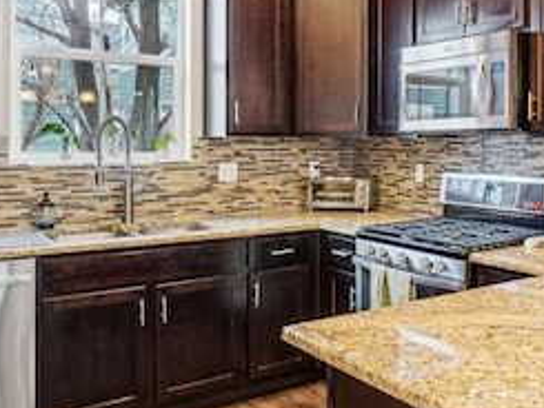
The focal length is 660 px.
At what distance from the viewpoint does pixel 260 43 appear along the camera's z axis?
3.89m

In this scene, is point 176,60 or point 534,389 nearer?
point 534,389

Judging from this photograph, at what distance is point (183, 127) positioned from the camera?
4100mm

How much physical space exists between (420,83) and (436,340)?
2101mm

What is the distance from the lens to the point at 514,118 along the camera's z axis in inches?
107

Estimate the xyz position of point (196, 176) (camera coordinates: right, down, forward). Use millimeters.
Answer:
(-409, -176, 4097)

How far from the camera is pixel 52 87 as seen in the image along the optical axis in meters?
3.86

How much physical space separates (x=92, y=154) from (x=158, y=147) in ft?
1.23

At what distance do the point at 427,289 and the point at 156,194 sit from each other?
177 centimetres

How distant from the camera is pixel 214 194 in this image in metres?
4.16

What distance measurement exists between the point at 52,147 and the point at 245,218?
1096 mm

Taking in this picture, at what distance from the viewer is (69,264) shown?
3.21m

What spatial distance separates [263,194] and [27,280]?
157cm

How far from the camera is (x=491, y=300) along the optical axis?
1.81 meters

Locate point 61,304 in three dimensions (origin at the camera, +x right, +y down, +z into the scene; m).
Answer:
(-0.87, 0.42, 3.22)

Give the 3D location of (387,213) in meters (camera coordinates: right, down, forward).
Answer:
(0.73, 0.06, 4.11)

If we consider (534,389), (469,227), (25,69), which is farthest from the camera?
(25,69)

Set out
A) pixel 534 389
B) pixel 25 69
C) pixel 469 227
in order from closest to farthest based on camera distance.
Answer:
pixel 534 389 → pixel 469 227 → pixel 25 69

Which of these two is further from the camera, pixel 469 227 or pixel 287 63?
pixel 287 63

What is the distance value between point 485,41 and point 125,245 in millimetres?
1886

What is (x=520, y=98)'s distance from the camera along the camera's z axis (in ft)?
8.87

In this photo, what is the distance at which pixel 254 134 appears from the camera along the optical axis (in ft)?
12.9
